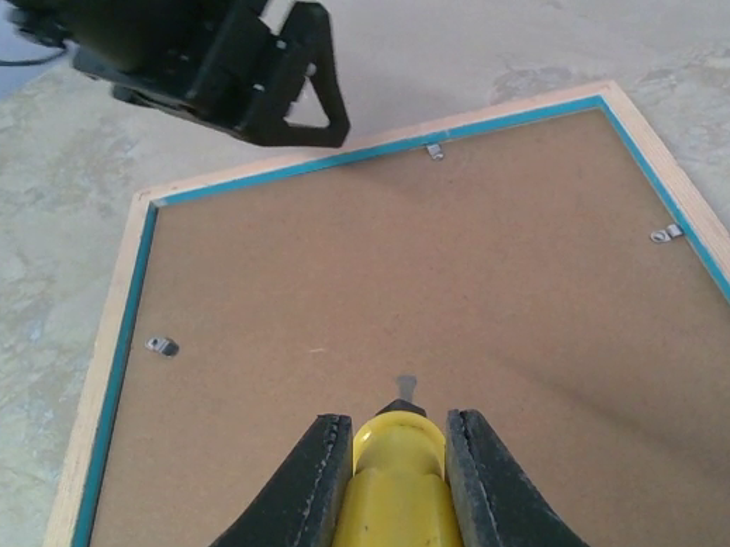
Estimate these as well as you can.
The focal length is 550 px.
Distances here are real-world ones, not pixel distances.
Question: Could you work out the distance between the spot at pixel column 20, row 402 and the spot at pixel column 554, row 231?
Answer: 31.5 centimetres.

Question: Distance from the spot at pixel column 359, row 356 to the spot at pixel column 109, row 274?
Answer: 19.3 centimetres.

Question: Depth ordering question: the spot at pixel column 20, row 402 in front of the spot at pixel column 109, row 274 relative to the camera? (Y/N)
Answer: Y.

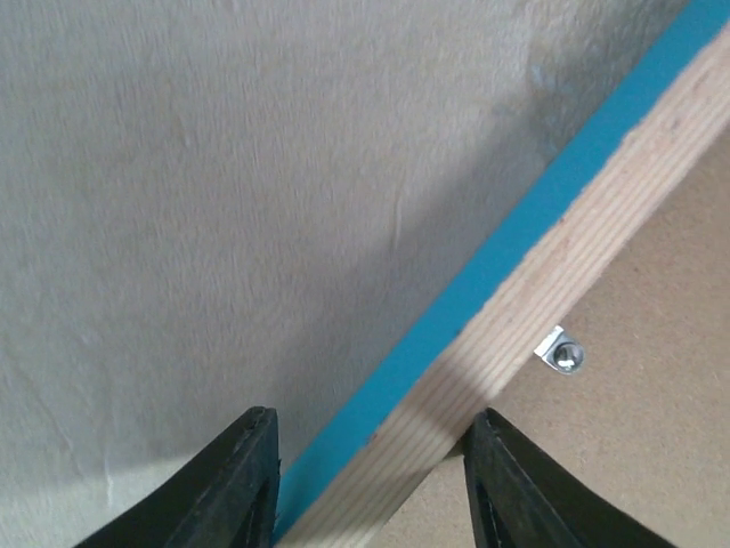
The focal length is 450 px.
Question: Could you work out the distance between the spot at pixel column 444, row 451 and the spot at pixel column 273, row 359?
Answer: 4.1 centimetres.

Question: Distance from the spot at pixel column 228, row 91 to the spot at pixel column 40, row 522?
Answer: 10.1 centimetres.

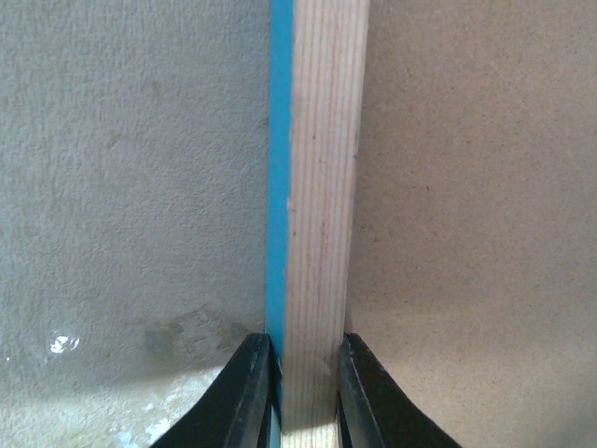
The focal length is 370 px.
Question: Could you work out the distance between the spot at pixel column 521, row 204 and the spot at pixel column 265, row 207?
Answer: 7.1 centimetres.

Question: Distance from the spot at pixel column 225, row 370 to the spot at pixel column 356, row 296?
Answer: 3.7 centimetres.

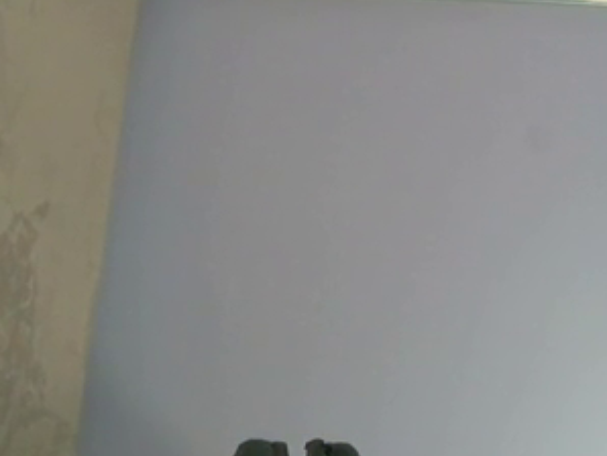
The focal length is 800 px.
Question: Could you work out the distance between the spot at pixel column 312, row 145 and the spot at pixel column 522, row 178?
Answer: 22.0 centimetres.

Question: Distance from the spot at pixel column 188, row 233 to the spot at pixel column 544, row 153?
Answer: 37.8 centimetres.

